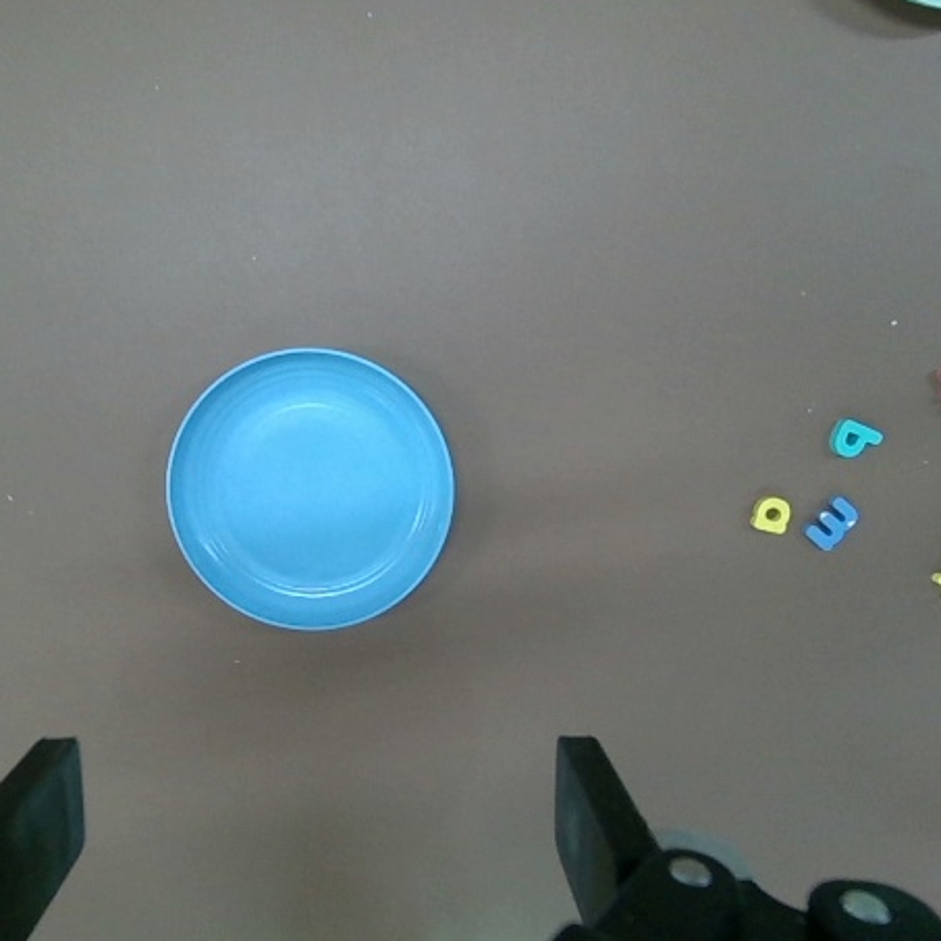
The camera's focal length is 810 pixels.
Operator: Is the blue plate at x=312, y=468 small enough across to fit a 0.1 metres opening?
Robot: nope
